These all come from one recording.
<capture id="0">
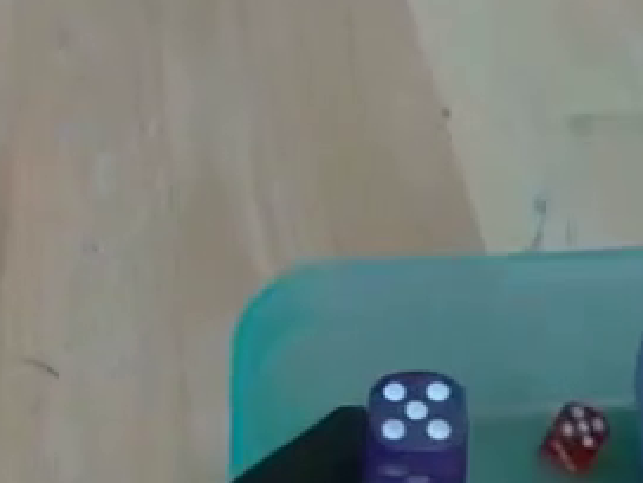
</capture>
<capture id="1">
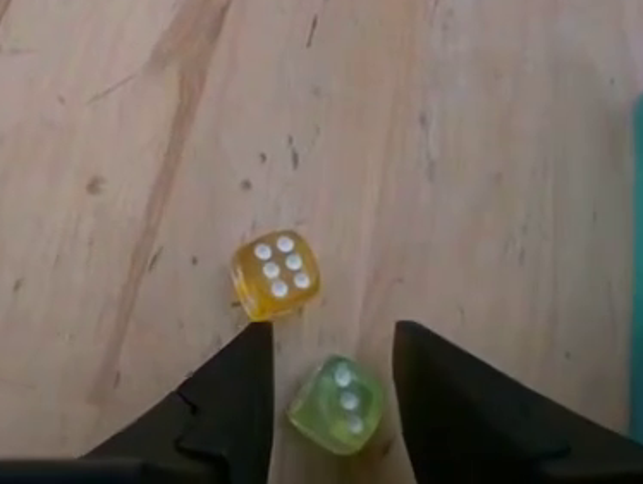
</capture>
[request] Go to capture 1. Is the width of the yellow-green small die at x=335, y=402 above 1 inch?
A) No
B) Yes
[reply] A
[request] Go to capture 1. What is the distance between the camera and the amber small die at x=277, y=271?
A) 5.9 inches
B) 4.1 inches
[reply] B
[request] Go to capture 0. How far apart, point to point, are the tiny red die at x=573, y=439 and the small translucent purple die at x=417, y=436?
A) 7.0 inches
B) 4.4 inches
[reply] B
